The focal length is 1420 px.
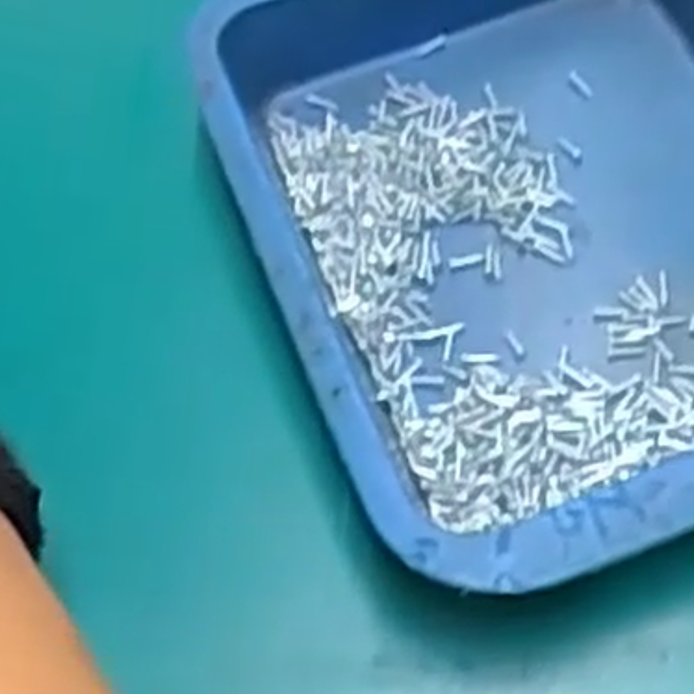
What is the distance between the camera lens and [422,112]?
1.019 feet

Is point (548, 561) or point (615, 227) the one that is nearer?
point (548, 561)

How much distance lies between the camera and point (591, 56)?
0.32 meters

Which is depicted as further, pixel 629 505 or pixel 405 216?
pixel 405 216

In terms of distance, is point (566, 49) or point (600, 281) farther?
point (566, 49)

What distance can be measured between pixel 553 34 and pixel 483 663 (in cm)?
15.1

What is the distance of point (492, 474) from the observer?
26.1 centimetres

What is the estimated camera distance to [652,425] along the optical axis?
0.867 feet

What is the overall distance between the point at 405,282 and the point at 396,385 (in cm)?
2.3

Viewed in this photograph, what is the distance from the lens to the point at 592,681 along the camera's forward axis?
251mm

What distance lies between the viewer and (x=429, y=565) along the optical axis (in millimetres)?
232

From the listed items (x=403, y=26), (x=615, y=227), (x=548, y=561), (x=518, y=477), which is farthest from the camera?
(x=403, y=26)

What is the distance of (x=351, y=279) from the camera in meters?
0.29

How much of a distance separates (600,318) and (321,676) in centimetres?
8.8

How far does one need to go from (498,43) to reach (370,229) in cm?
6.3

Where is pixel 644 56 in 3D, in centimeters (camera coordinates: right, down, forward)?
(6.6, -6.5, 31.3)

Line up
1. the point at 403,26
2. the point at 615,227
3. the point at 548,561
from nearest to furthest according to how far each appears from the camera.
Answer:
1. the point at 548,561
2. the point at 615,227
3. the point at 403,26

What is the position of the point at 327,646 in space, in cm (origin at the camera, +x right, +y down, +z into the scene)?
(-0.3, 5.4, 25.8)

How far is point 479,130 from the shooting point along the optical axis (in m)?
0.31

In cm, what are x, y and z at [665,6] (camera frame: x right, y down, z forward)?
(7.2, -7.7, 31.8)

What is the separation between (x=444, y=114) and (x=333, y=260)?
0.153 feet

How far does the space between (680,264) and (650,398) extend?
0.103ft

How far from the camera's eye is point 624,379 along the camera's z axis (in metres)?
0.27
